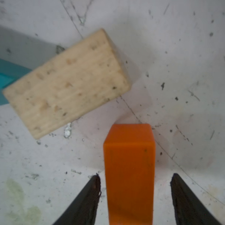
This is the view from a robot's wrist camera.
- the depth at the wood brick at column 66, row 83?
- Roughly 67 millimeters from the viewpoint.
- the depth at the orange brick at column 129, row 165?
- Roughly 73 millimeters from the viewpoint.
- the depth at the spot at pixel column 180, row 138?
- Roughly 93 millimeters from the viewpoint.
